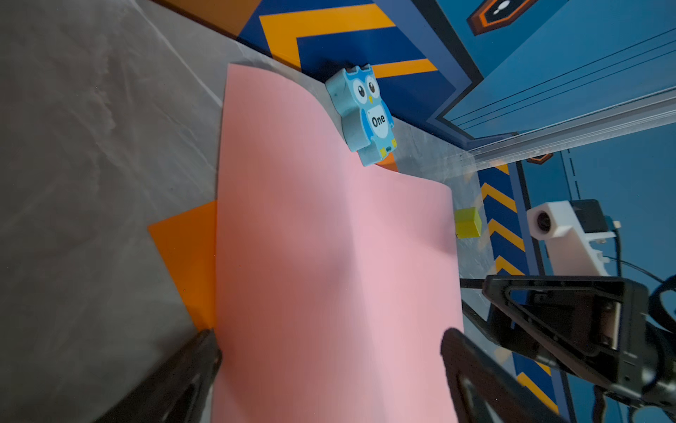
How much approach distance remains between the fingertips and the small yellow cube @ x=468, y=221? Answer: Roughly 223 mm.
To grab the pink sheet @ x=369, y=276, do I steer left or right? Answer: Right, judging by the image.
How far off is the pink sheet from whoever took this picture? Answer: About 175 mm from the camera.
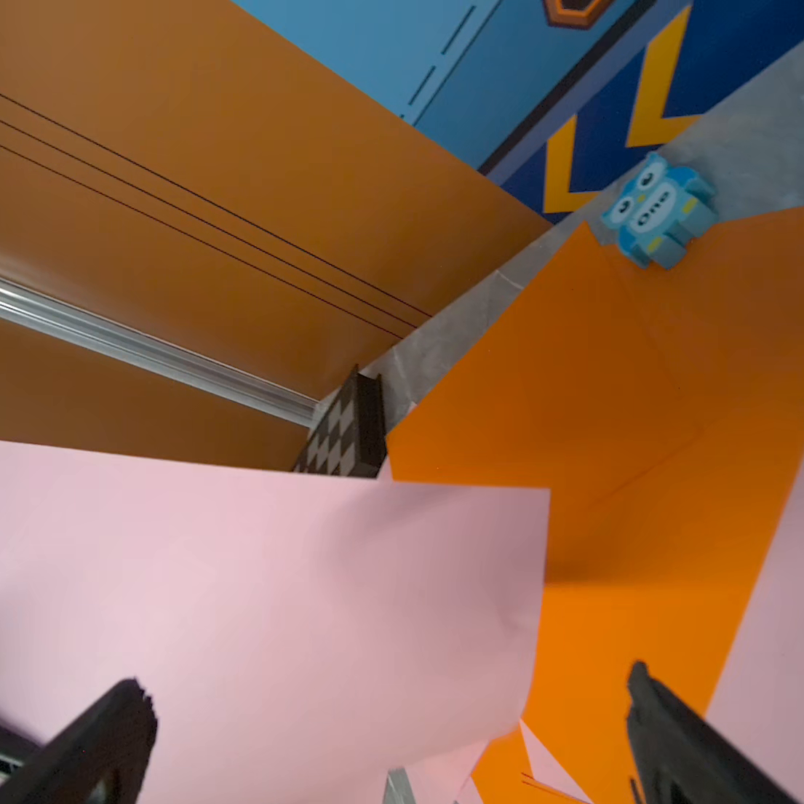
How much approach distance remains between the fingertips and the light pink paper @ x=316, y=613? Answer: Roughly 81 mm.
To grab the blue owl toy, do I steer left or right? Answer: Right, judging by the image.
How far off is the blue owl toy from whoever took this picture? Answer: About 303 mm from the camera.
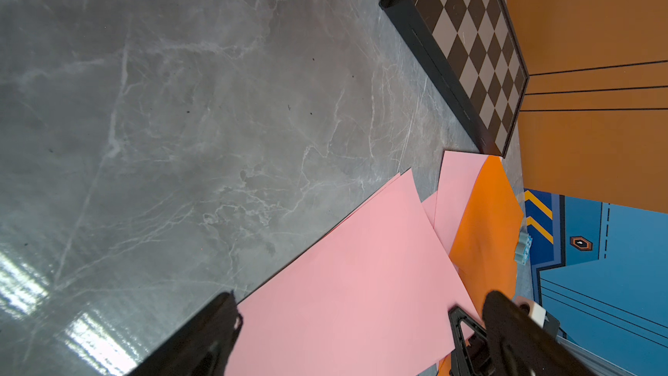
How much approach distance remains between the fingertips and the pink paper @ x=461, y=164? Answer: Roughly 302 mm.
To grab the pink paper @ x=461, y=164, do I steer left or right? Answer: Right, judging by the image.
